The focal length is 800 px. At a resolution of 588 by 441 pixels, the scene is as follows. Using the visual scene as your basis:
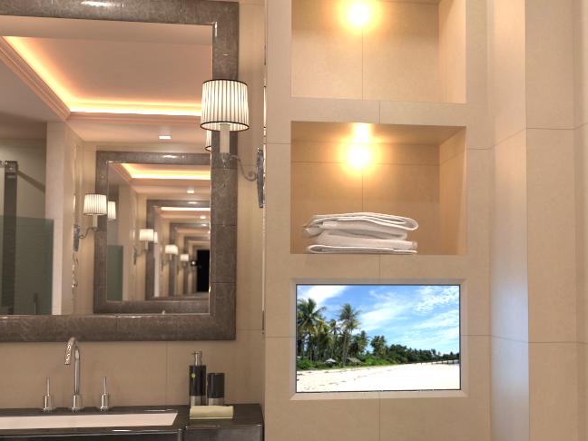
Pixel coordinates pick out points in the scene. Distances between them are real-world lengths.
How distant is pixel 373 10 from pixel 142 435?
5.86 ft

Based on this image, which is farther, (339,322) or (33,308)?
(33,308)

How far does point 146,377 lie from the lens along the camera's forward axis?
3.08 metres

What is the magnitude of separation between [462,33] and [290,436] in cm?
151

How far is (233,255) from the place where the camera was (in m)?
3.11

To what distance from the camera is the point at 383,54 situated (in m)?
3.13

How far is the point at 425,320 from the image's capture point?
8.85 feet

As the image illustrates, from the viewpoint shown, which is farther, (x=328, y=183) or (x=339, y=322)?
(x=328, y=183)

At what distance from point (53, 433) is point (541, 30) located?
6.33 ft

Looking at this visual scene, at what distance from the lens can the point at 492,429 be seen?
8.66ft

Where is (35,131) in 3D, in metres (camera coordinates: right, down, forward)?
(-0.96, -0.33, 3.11)

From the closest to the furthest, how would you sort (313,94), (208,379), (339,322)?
(339,322)
(208,379)
(313,94)

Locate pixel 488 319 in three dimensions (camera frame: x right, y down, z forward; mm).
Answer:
(663, 339, 2694)

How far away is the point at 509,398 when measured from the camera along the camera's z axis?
97.4 inches

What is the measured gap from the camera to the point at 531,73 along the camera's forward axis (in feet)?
7.83

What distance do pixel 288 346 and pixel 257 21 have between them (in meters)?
1.34

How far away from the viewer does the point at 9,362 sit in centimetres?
305

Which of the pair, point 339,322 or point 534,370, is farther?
point 339,322

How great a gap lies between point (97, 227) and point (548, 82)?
1.72 metres

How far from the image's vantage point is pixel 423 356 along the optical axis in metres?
2.69

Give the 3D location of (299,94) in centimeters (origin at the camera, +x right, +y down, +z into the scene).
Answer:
(2, -48, 310)

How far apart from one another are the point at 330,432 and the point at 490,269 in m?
0.77

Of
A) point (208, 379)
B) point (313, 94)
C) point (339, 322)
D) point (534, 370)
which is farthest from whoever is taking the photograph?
point (313, 94)
